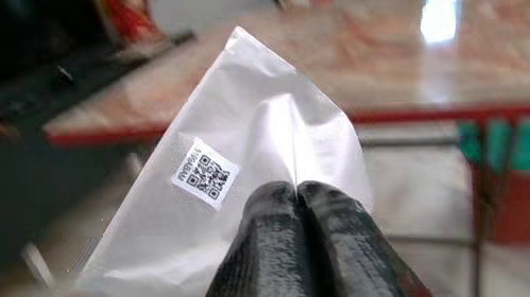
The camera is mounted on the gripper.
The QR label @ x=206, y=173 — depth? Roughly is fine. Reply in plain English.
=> The z-distance from the camera to the QR label @ x=206, y=173 is 4 in.
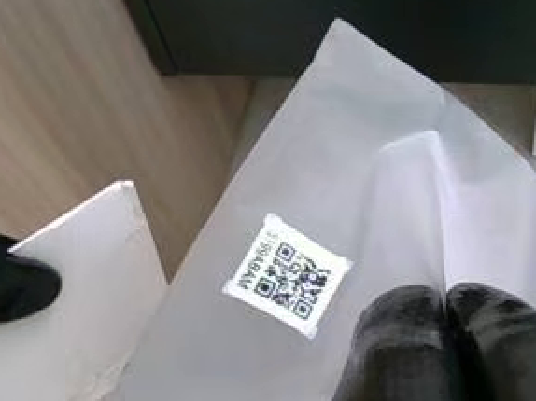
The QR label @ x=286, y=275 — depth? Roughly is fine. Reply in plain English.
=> The z-distance from the camera to the QR label @ x=286, y=275 is 5 in.
